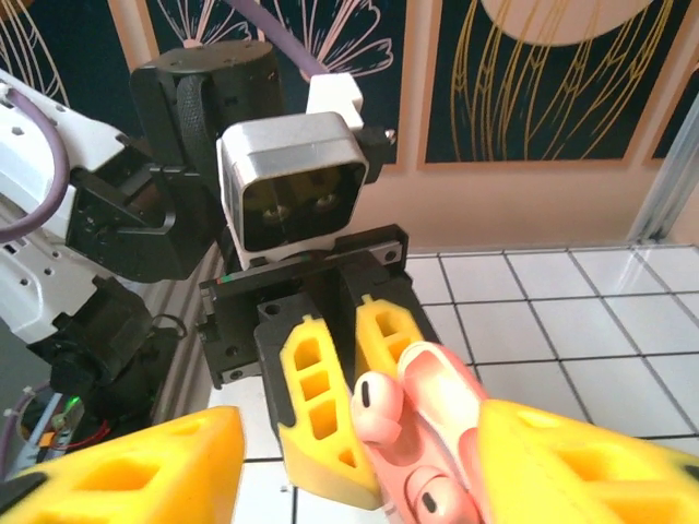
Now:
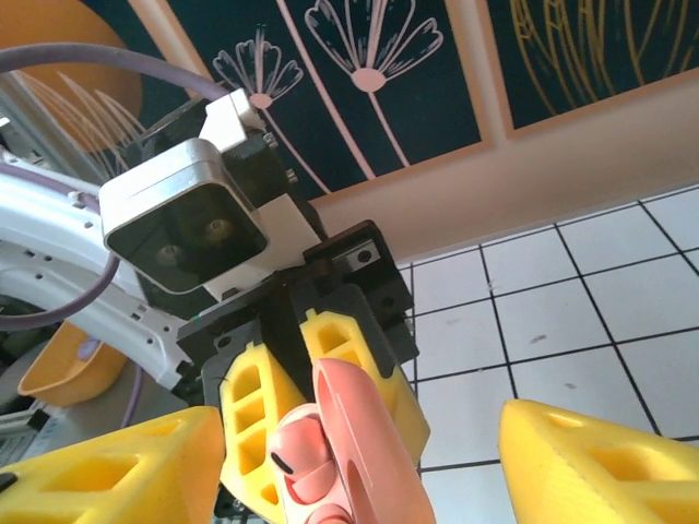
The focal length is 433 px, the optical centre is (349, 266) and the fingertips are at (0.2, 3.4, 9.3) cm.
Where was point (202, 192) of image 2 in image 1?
[344, 167]
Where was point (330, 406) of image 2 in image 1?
[427, 383]
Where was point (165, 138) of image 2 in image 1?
[211, 81]
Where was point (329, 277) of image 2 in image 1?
[375, 268]
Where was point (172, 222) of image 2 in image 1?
[296, 185]
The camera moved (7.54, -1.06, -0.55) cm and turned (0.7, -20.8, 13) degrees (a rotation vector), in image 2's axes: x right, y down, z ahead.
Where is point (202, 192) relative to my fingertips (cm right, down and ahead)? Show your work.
Same point in image 1: (344, 167)
Lens distortion: small
Corrected for the turn = (344, 167) rotated by (-0.7, 20.8, -13) degrees = (482, 153)
Parallax in x = 482 - 202 = 280 px
Pixels from centre = 482 - 349 = 133 px
Depth = (focal length * move right - pixels from centre * move ahead) / parallax = (433 * 7.54 - 133 * (-0.55)) / 280 = (3264.82 - (-73.15)) / 280 = 3337.97 / 280 = 11.9 cm
Right of the camera = (x - centre x) * depth / focal length = (202 - 349) * 11.9 / 433 = -4.0 cm
Down from the camera = (y - centre y) * depth / focal length = (192 - 266) * 11.9 / 433 = -2.0 cm
From the fingertips = (right, down, depth) - fingertips = (-4.0, -2.0, 11.9) - (0.2, 3.4, 9.3) = (-4.2, -5.4, 2.6) cm
Between the fingers? no
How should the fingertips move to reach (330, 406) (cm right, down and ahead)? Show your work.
Same point in image 1: (427, 383)
Lens distortion: small
Corrected for the turn = (427, 383) rotated by (-0.7, 20.8, -13) degrees = (640, 364)
Parallax in x = 640 - 330 = 310 px
Pixels from centre = 640 - 349 = 291 px
Depth = (focal length * move right - pixels from centre * move ahead) / parallax = (433 * 7.54 - 291 * (-0.55)) / 310 = (3264.82 - (-160.05)) / 310 = 3424.87 / 310 = 11.0 cm
Right of the camera = (x - centre x) * depth / focal length = (330 - 349) * 11.0 / 433 = -0.5 cm
Down from the camera = (y - centre y) * depth / focal length = (406 - 266) * 11.0 / 433 = 3.6 cm
From the fingertips = (right, down, depth) - fingertips = (-0.5, 3.6, 11.0) - (0.2, 3.4, 9.3) = (-0.7, 0.2, 1.7) cm
Between the fingers? maybe
